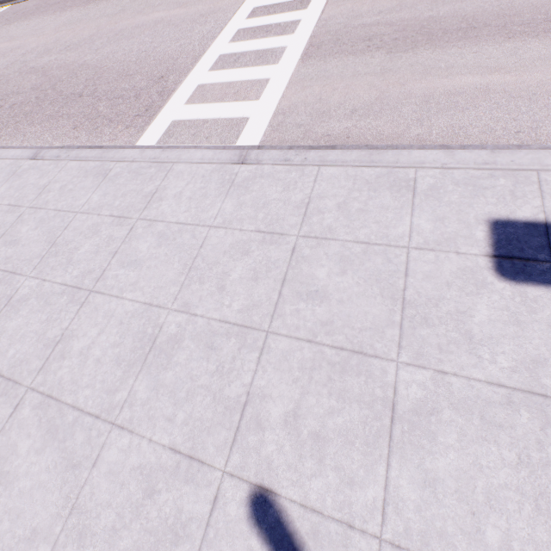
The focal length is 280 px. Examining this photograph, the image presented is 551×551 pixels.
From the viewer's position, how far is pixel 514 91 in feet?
13.8

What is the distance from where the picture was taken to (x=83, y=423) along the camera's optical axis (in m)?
2.80

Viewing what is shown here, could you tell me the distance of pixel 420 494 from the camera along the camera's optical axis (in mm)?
1997

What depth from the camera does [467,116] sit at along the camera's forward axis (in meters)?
4.17

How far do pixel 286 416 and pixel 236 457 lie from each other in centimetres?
54

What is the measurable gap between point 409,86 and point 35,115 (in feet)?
32.0

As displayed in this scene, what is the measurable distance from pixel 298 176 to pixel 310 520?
12.3 ft

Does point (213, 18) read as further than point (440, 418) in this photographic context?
Yes

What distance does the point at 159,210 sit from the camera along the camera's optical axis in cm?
420

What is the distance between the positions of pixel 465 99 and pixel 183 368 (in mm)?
5666

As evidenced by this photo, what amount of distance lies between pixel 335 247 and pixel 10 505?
4.05m

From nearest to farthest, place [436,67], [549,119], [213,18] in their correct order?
1. [549,119]
2. [436,67]
3. [213,18]

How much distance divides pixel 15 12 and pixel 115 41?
14781 millimetres

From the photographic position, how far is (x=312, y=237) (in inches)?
132

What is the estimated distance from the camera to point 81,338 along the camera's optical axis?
10.9ft

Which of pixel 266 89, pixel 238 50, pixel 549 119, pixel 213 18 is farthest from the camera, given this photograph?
pixel 213 18

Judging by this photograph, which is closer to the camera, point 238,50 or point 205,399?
point 205,399

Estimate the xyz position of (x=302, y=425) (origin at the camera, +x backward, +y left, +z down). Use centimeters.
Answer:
(-237, -23, 129)

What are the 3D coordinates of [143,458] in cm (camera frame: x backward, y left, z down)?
(-252, 121, 167)

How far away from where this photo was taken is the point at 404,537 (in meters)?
1.91

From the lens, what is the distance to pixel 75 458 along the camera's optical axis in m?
2.64

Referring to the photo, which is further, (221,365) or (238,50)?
(238,50)

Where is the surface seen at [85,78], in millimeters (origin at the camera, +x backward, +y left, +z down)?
(-8492, 5852, -6064)
